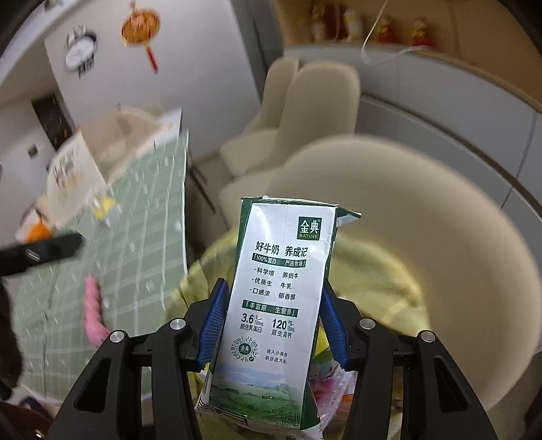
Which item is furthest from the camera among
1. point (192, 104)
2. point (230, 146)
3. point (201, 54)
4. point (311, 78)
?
point (192, 104)

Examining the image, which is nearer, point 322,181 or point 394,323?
point 394,323

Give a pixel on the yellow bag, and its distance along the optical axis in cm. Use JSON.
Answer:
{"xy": [375, 284], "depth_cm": 16.3}

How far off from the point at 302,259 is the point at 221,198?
0.870m

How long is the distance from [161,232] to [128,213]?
5.95 inches

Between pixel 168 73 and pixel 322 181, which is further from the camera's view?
pixel 168 73

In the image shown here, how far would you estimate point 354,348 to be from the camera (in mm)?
63

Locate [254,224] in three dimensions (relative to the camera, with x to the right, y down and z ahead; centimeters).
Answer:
(-0.9, 0.3, 12.1)

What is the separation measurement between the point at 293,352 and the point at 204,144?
228.8cm

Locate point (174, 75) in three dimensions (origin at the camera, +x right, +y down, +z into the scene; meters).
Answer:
(-0.886, -1.354, 1.502)

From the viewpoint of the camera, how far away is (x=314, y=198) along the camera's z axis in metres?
0.208

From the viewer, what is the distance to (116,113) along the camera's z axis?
66.2 cm

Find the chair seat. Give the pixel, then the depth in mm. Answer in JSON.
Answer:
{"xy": [445, 239], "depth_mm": 120}

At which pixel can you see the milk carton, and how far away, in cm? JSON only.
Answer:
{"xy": [271, 308], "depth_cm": 9.9}

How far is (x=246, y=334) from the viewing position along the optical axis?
94 millimetres

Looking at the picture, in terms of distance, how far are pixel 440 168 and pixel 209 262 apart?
21.7 cm

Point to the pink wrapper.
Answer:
(92, 308)

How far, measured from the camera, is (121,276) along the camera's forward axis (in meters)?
0.278

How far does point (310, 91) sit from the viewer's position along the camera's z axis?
668 mm

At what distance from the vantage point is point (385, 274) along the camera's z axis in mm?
159

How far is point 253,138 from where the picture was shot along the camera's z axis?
1246 mm
